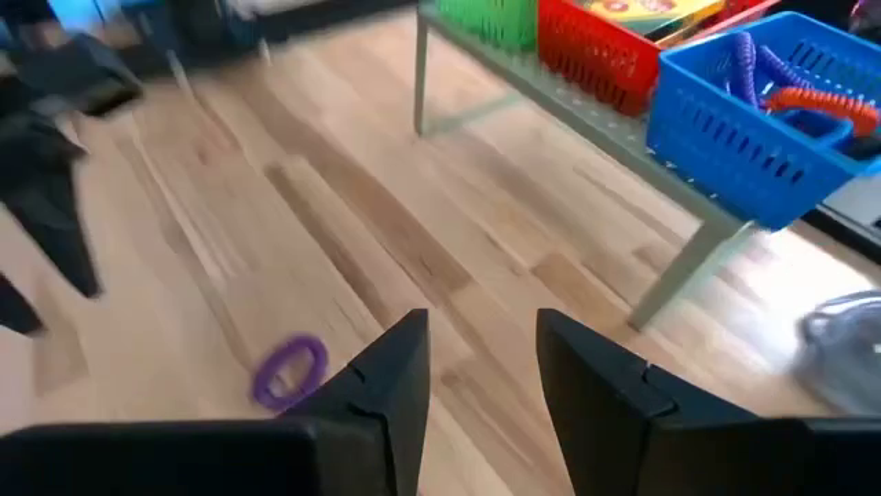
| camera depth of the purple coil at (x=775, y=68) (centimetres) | 28 |
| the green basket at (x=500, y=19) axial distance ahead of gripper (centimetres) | 28 |
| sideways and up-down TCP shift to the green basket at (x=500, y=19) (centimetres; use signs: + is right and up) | 3, 10 |
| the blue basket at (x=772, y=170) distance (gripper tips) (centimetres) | 19 |
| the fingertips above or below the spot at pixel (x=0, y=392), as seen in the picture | above |
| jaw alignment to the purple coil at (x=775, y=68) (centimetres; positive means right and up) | 19, 6 |
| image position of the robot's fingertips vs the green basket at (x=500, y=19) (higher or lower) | lower |
